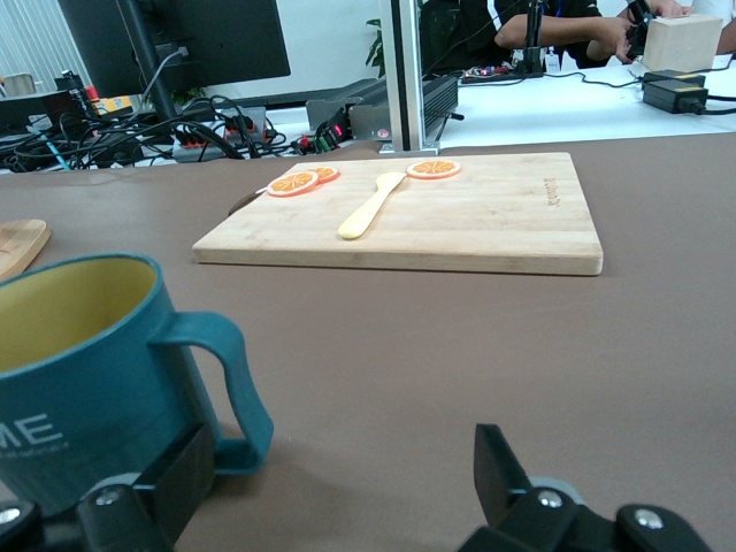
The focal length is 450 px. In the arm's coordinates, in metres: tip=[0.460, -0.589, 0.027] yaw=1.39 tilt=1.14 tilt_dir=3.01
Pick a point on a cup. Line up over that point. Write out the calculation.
Cup: pixel (104, 385)
Where the gripper would land: (357, 507)
Offset right in the picture ≈ -0.071 m
Offset up in the picture ≈ -0.004 m
Picture right, in the arm's axes = (cos(yaw), sin(yaw)) = (cos(1.39), sin(1.39)) = (0.180, 0.984)
Picture up, in the arm's axes = (-sin(yaw), cos(yaw)) = (-0.984, 0.180)
Move = offset right × picture right + offset up × picture up = -0.071 × (0.180, 0.984) + (-0.004) × (-0.984, 0.180) = (-0.009, -0.071) m
Target = tip + move = (0.460, -0.589) + (-0.009, -0.071) = (0.451, -0.660) m
Length of the move = √((-0.009)² + (-0.071)²) = 0.072 m
Already lined up (within 0.02 m)? 0.072 ≥ 0.02, so no
